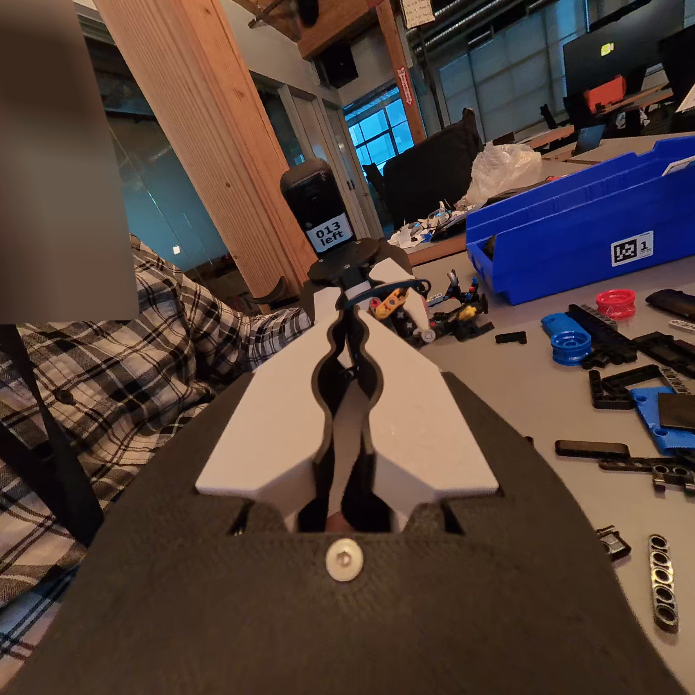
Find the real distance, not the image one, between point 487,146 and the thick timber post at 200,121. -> 0.672 metres.
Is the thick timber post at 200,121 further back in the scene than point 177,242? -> No.
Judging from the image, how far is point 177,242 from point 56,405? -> 3.081 metres.
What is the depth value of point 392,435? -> 0.075 metres.
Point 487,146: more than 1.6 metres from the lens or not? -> No.
